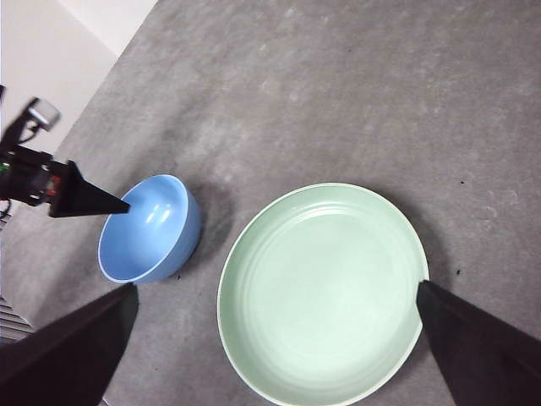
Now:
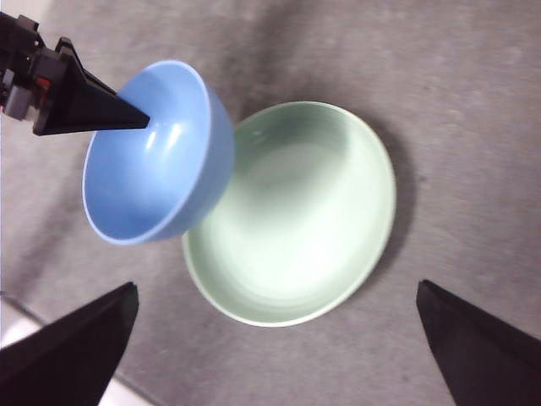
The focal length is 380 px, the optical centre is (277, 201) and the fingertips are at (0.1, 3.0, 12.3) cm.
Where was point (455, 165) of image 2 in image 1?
[490, 262]
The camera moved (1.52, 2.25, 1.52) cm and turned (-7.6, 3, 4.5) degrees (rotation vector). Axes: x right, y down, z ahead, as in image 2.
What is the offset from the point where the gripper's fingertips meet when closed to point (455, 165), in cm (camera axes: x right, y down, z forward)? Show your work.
Same point in image 1: (490, 262)
Lens distortion: small
Without the rotation = (490, 262) rotated by (7.6, -3, -4.5) degrees = (465, 195)
Disparity in y = 195 - 165 = 30 px
Pixels from centre = 195 - 201 = -6 px
Depth = (focal length · move down - pixels from centre · move ahead) / disparity = (380 · 2.25 - (-6) · 1.52) / 30 = (855 - (-9.12)) / 30 = 864.12 / 30 = 28.8 cm
Right of the camera = (x - centre x) · depth / focal length = (455 - 277) · 28.8 / 380 = 13.5 cm
Down from the camera = (y - centre y) · depth / focal length = (165 - 201) · 28.8 / 380 = -2.7 cm
Offset = (right, down, depth) - fingertips = (13.5, -2.7, 28.8) - (0.1, 3.0, 12.3) = (13.4, -5.7, 16.5) cm
Would the fingertips close on that exact spot? no
